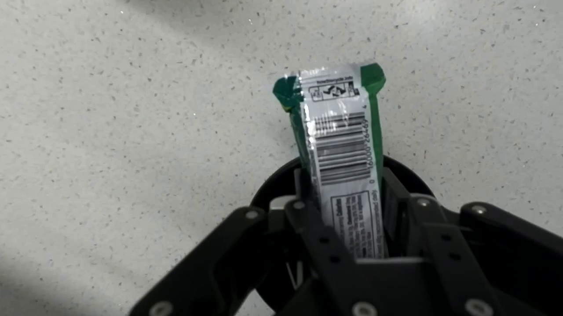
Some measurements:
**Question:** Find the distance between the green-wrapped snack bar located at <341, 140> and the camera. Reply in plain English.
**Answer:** Along the camera's viewing axis, the green-wrapped snack bar located at <341, 140> is 14.7 centimetres out.

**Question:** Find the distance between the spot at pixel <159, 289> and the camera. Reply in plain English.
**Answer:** Along the camera's viewing axis, the spot at pixel <159, 289> is 8.4 centimetres out.

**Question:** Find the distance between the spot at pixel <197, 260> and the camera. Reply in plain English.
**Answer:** Along the camera's viewing axis, the spot at pixel <197, 260> is 9.5 centimetres out.

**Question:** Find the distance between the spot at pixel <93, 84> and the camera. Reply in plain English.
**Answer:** Along the camera's viewing axis, the spot at pixel <93, 84> is 24.6 centimetres out.

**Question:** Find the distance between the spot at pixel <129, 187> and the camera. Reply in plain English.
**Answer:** Along the camera's viewing axis, the spot at pixel <129, 187> is 26.1 centimetres out.

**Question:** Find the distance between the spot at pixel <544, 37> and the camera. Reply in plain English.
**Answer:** Along the camera's viewing axis, the spot at pixel <544, 37> is 21.6 centimetres out.

